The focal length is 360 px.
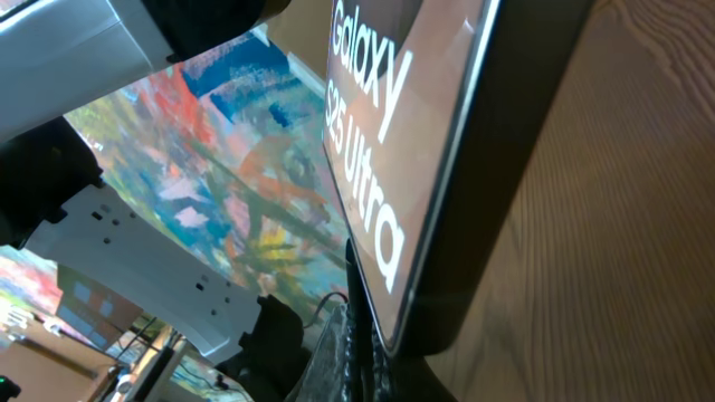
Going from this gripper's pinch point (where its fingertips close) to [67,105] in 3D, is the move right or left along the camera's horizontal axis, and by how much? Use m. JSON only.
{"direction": "left", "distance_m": 0.166}

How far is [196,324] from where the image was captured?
336mm

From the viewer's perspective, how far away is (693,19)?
0.393 metres

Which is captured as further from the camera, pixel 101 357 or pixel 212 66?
pixel 101 357

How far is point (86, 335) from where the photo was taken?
213.0 centimetres

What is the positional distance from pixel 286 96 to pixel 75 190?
2.003 ft

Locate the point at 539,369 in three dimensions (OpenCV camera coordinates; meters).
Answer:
(0.147, 0.135, 0.286)

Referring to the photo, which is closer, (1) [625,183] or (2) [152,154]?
(1) [625,183]

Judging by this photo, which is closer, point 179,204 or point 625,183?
point 625,183

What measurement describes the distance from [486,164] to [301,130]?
0.907 metres

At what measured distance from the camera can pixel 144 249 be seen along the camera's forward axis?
1.070 ft

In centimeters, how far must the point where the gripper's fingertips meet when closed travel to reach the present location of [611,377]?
24.5

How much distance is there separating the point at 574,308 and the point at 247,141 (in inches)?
34.55

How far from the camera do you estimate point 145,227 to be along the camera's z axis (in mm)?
337

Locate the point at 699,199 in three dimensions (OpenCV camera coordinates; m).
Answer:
(0.259, 0.000, 0.269)

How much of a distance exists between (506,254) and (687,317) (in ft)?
0.557

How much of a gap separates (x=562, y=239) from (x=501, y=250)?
0.069 m

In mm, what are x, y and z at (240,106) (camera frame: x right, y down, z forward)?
(-287, -234, 918)

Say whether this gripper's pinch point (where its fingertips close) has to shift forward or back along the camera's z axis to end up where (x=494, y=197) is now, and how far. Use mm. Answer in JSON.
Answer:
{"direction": "back", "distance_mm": 53}

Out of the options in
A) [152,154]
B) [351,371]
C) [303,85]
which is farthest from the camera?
[152,154]

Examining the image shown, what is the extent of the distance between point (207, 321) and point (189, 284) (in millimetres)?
39

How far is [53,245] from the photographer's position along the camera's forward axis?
0.918 feet

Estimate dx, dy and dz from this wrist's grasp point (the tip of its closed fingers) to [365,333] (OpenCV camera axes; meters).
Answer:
(0.003, -0.007, -0.019)

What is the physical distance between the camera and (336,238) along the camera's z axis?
116.0 centimetres

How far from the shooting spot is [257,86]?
2.841 ft

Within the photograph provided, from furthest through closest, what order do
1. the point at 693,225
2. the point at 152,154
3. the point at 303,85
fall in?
1. the point at 152,154
2. the point at 303,85
3. the point at 693,225

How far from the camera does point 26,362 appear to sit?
3346 millimetres
